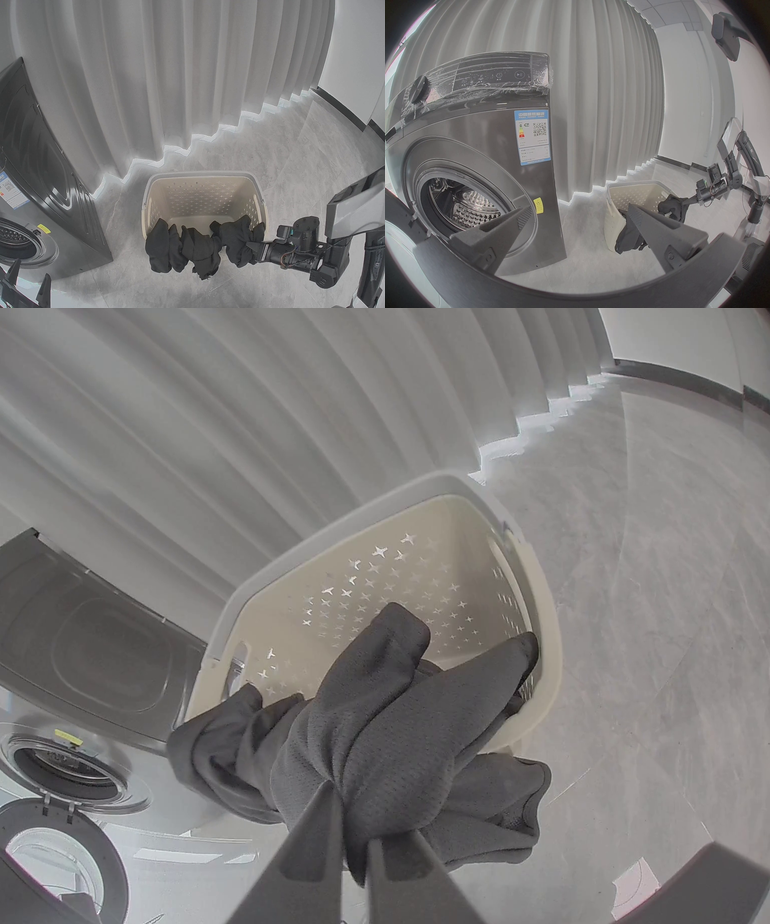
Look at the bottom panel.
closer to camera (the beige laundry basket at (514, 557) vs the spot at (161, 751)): the beige laundry basket at (514, 557)
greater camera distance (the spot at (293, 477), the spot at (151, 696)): the spot at (293, 477)
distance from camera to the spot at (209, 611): 0.682 m
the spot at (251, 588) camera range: 0.365 m
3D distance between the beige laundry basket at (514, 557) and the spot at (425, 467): 0.730 m
